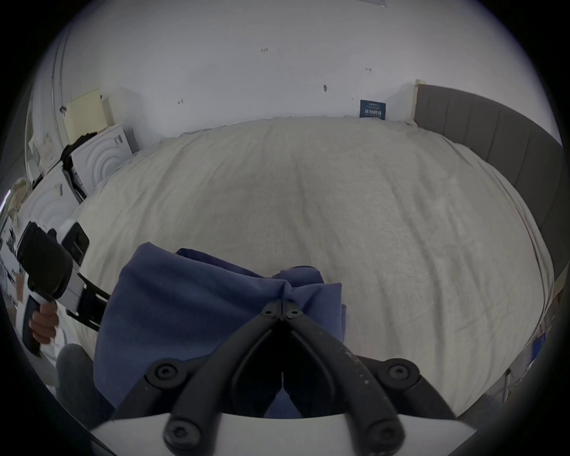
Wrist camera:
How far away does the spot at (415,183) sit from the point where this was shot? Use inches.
9.3 inches
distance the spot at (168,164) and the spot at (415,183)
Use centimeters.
63.3 centimeters
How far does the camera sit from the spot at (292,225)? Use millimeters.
194 millimeters
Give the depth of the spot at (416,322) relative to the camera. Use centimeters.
10.2 centimeters
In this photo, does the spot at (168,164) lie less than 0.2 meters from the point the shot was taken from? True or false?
false
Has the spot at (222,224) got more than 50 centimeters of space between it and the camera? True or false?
false
